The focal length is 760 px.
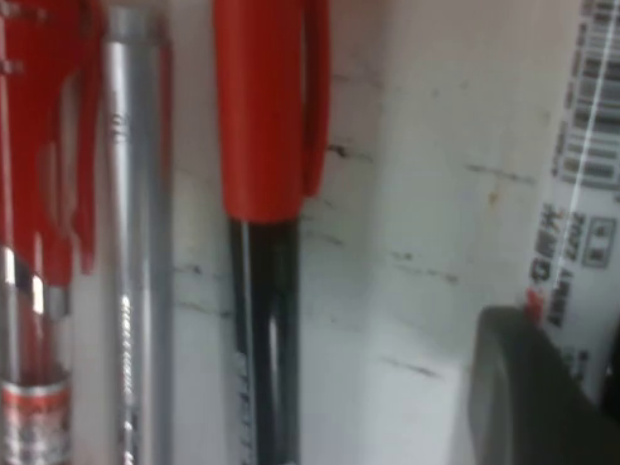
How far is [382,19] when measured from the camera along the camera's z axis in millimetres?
115

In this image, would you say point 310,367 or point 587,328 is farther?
point 310,367

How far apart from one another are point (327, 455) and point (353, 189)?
52 mm

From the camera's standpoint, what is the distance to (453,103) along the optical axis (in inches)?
4.71

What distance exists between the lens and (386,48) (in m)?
0.12

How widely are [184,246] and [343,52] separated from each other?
0.04 m

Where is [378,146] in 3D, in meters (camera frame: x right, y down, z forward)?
(0.011, -0.014, 0.122)

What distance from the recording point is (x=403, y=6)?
0.374 feet

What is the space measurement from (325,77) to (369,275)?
0.04 m

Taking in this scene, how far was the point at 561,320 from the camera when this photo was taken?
0.10 meters

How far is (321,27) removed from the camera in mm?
110

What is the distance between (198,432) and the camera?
0.14 metres

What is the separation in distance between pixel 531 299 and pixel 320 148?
3.7cm

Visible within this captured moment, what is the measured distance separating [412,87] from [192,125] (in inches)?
1.38

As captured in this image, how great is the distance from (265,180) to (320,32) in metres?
0.02

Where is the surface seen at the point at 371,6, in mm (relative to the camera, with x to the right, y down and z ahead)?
(9, -34, 114)

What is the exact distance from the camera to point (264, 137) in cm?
10.8

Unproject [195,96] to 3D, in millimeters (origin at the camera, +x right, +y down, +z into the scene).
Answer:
(-18, -22, 119)

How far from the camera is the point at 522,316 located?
107 millimetres

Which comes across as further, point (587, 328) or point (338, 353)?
point (338, 353)
